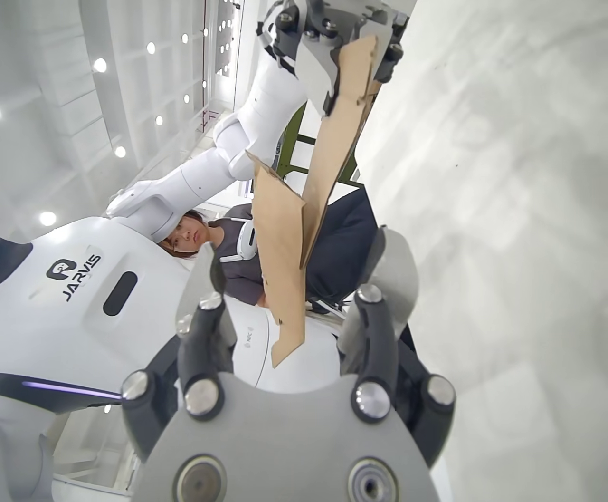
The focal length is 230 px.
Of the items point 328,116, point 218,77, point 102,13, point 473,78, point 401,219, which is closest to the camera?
point 328,116

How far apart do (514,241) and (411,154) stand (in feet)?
0.737

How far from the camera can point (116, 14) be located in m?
3.515

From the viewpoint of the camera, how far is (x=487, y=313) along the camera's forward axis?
197mm

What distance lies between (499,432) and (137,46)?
649.9 cm

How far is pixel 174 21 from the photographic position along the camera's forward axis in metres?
4.776

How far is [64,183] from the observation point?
139.75 inches

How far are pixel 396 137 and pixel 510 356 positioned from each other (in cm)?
37.6

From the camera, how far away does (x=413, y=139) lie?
357 mm

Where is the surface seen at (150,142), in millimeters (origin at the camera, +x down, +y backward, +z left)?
(-2267, -5152, 3377)

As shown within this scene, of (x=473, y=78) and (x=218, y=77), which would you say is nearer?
(x=473, y=78)

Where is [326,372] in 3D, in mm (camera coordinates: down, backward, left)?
(271, -453, -63)

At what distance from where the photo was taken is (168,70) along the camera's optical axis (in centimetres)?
507.2

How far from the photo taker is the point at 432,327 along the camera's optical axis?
0.262 meters

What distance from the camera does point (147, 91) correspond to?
470.7 cm

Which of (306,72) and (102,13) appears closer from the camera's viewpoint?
(306,72)

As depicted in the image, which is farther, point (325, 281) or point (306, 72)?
point (325, 281)

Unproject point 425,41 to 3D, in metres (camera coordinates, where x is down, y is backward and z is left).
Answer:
(-0.334, -0.351, -0.220)

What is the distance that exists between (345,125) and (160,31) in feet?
22.597

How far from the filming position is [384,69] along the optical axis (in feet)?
0.471

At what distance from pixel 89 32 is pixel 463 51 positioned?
588.7 cm

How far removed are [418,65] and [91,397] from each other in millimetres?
719

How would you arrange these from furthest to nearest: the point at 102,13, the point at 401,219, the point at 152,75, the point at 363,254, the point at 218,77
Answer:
the point at 218,77
the point at 152,75
the point at 102,13
the point at 363,254
the point at 401,219
